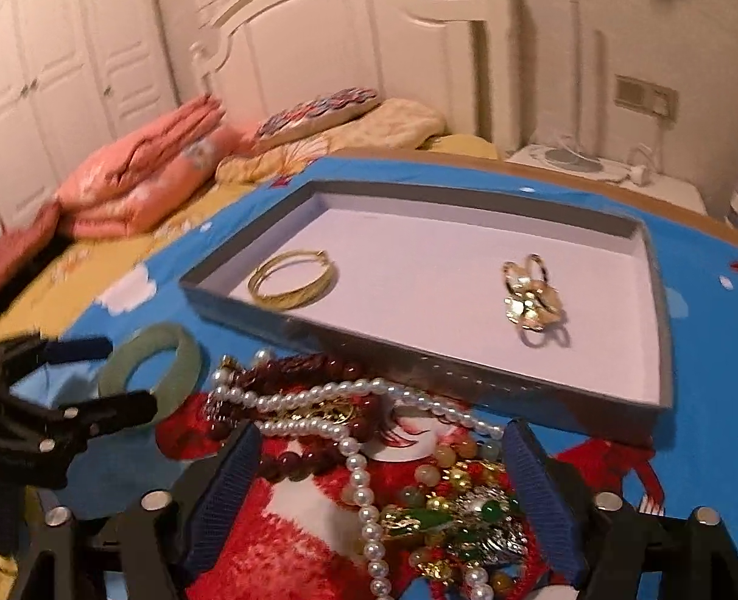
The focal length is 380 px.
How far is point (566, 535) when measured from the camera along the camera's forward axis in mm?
60

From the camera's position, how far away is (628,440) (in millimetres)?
130

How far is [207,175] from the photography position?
108.5 centimetres

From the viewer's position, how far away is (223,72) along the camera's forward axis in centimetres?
146.4

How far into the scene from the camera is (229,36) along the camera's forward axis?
4.271ft

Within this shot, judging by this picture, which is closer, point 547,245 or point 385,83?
point 547,245

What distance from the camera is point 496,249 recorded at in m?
0.261

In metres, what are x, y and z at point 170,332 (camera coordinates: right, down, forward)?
(-0.135, 0.020, 0.230)

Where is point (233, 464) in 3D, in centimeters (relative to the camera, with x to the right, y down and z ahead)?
(-3.6, 4.2, 8.7)

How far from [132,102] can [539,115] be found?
210.0 cm

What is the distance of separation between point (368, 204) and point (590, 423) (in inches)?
10.17

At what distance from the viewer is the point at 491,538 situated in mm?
107

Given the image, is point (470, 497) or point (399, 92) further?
point (399, 92)

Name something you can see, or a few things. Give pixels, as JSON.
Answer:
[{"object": "pearl necklace", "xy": [374, 512]}]

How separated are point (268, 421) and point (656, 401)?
18.2 centimetres

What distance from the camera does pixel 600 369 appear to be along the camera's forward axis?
0.166 meters

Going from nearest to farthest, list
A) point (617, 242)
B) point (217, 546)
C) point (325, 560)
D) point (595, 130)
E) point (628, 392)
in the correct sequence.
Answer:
point (217, 546) → point (325, 560) → point (628, 392) → point (617, 242) → point (595, 130)

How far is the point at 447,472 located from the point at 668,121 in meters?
1.047
